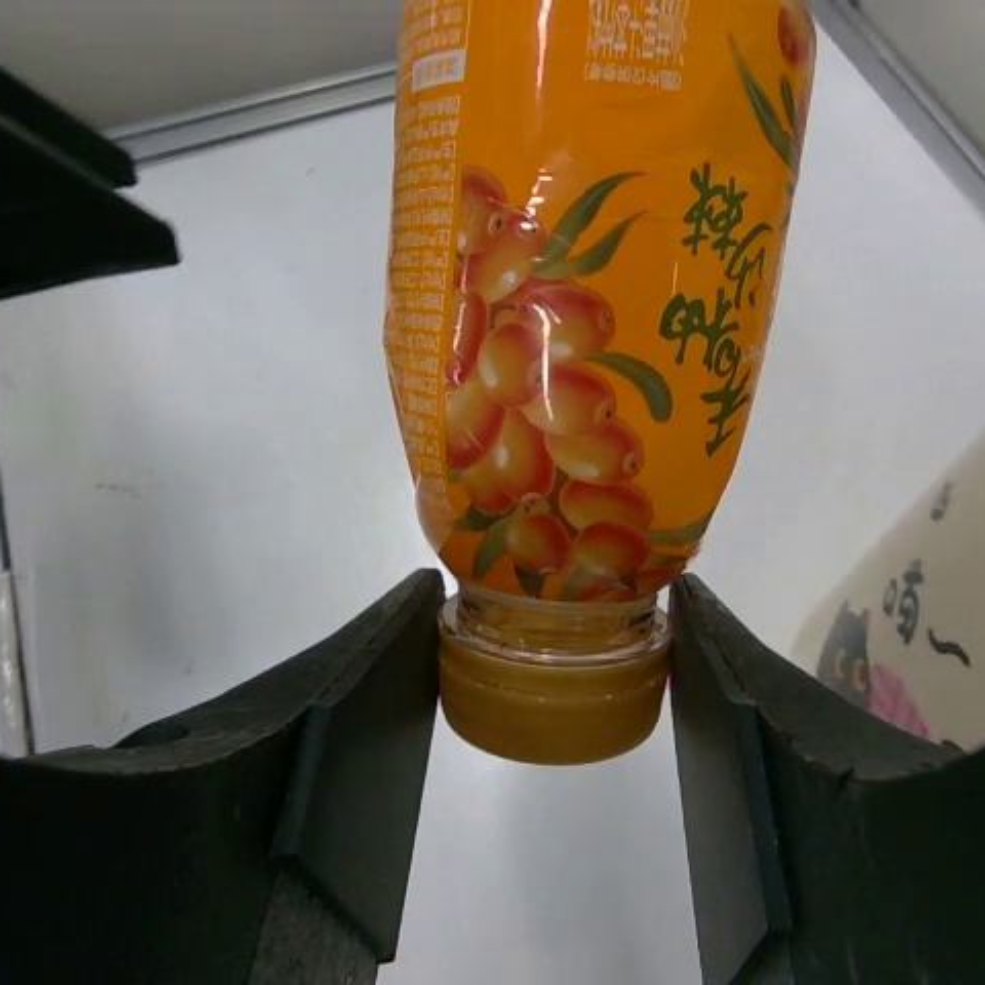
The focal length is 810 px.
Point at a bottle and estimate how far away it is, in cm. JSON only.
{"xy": [598, 154], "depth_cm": 10.0}
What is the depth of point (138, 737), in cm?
7.6
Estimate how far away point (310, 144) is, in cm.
61.8
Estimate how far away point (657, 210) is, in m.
0.102
